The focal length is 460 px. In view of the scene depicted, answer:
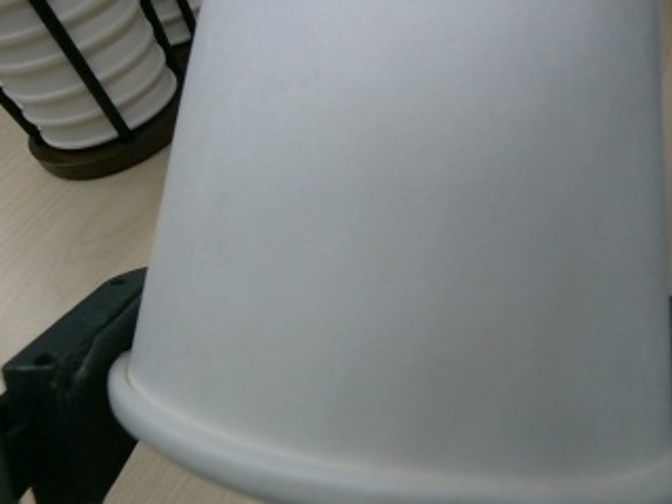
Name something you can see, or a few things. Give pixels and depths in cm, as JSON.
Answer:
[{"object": "cup wall", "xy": [410, 242], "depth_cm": 4.8}]

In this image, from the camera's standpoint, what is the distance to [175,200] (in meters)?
0.060

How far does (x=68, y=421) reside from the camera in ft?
0.203

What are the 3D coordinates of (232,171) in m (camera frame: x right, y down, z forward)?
(-0.012, -0.009, 0.053)

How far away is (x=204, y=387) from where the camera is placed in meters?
0.055

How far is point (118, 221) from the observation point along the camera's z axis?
0.752 feet

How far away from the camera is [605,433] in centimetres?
5.3

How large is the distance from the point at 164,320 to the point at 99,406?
0.79 inches

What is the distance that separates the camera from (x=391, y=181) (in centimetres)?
4.8

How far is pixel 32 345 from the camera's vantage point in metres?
0.065

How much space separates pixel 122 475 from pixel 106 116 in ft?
0.578

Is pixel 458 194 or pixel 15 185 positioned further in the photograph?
pixel 15 185

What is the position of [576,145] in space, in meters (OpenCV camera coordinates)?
(0.026, -0.011, 0.049)

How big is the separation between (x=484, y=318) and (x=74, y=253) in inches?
8.87

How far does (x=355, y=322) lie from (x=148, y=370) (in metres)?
0.032

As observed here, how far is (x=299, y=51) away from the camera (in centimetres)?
4.9

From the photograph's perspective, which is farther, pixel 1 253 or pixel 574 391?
pixel 1 253

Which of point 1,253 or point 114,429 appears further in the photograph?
point 1,253
